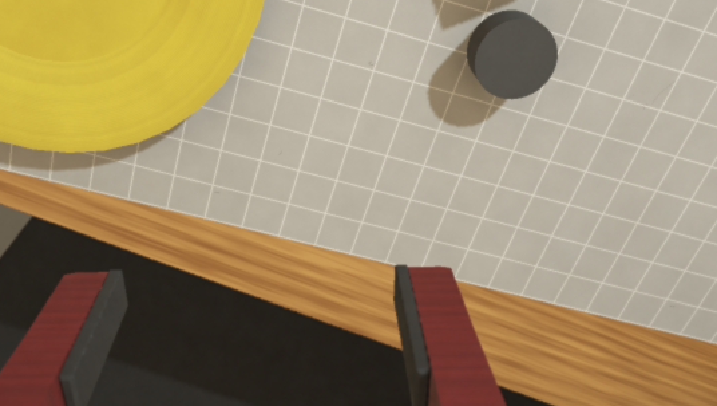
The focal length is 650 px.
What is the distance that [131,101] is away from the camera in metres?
0.367

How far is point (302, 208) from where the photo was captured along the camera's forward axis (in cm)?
42.2

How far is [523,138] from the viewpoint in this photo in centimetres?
40.7

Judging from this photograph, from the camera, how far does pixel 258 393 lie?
2.425 ft

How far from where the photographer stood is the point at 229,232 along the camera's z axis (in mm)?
427

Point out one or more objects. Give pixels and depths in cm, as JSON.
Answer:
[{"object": "cap", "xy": [511, 54], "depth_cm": 35.8}]

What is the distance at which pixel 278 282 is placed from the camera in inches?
17.65

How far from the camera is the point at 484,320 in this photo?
0.474 m

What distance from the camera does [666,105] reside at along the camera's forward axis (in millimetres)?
402

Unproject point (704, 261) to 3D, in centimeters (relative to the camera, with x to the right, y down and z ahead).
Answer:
(23.3, 3.9, 45.9)
